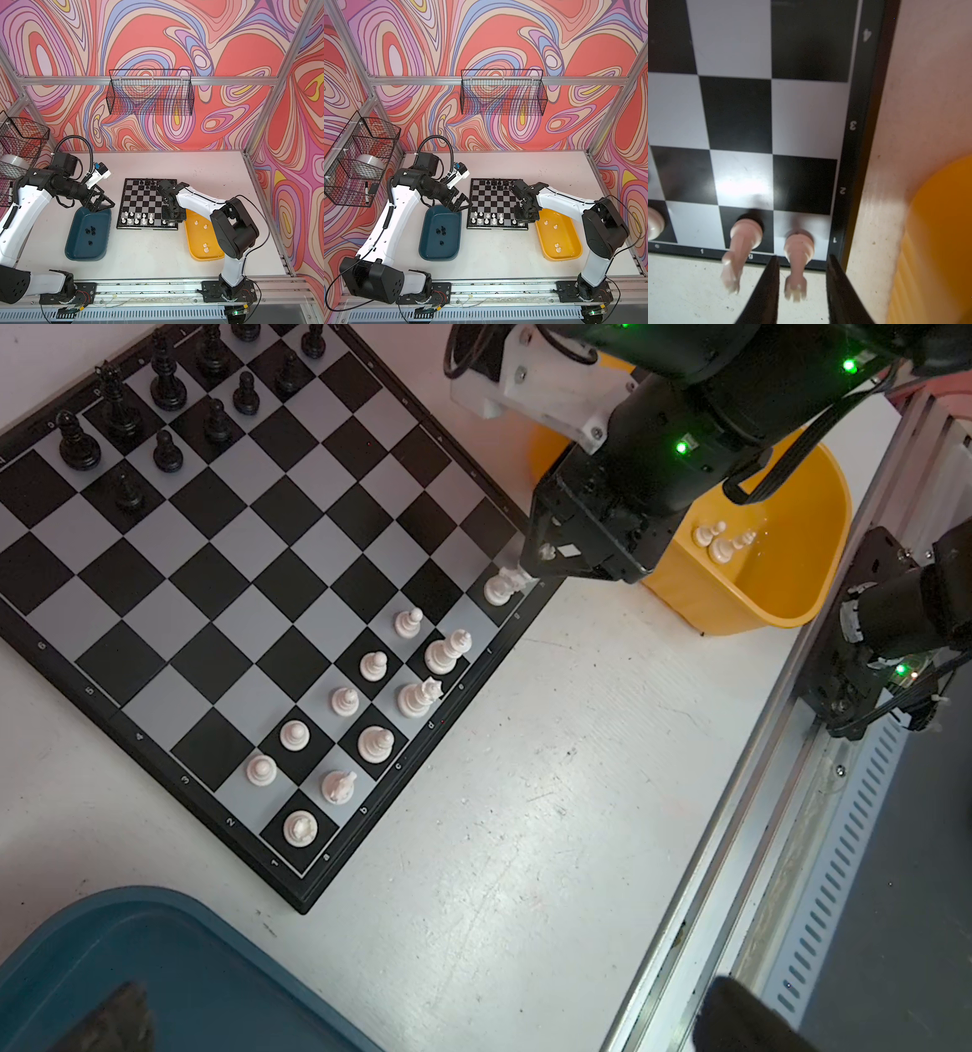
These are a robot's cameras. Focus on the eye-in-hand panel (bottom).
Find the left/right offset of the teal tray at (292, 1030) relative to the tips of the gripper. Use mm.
Left 66 mm.
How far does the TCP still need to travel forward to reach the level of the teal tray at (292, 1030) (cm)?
13.6 cm.
